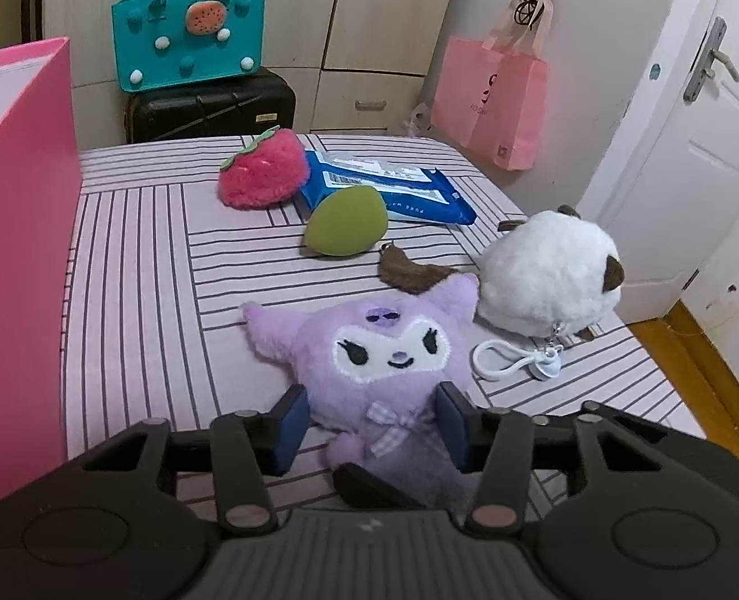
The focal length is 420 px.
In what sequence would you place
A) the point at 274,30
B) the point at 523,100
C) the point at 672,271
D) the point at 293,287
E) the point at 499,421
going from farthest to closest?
1. the point at 672,271
2. the point at 274,30
3. the point at 523,100
4. the point at 293,287
5. the point at 499,421

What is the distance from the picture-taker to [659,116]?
2.136 ft

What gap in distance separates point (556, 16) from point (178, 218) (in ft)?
2.971

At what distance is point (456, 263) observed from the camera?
10.96 inches

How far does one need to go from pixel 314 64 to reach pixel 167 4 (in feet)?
1.576

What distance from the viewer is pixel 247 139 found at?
0.336 m

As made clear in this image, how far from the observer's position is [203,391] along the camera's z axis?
0.171 m

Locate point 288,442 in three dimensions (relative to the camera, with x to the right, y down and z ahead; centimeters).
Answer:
(-2.4, 4.1, 11.6)

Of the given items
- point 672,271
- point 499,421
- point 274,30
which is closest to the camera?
point 499,421

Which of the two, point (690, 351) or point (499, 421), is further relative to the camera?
point (690, 351)

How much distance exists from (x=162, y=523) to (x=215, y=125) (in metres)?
0.837

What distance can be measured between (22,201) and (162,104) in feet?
2.255

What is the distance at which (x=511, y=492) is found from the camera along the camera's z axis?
6.7cm

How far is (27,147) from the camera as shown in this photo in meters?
0.123

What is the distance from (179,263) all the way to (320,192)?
9.8 centimetres

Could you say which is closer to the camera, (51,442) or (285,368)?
(51,442)

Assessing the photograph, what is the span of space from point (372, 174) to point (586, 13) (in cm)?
75.0

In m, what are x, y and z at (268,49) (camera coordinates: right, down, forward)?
(-0.248, -0.612, 0.881)

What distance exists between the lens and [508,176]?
3.106ft

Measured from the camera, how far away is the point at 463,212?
0.298 meters

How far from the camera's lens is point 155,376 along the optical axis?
0.169 metres

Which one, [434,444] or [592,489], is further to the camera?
[434,444]

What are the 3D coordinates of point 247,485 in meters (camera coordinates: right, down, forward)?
(-0.023, 0.035, 0.071)
